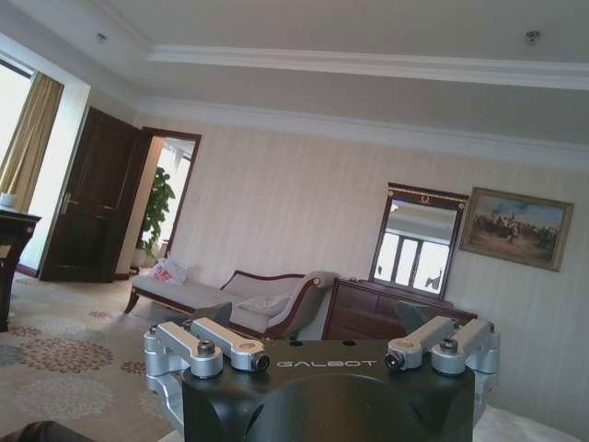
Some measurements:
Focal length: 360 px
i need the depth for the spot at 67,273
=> 417 cm.
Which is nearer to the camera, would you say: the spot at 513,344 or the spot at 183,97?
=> The spot at 513,344.
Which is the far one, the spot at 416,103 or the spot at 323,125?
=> The spot at 323,125.
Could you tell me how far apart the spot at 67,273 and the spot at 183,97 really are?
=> 248 cm.
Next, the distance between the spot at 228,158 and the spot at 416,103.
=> 218 cm.
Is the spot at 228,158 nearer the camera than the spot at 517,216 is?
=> Nope.
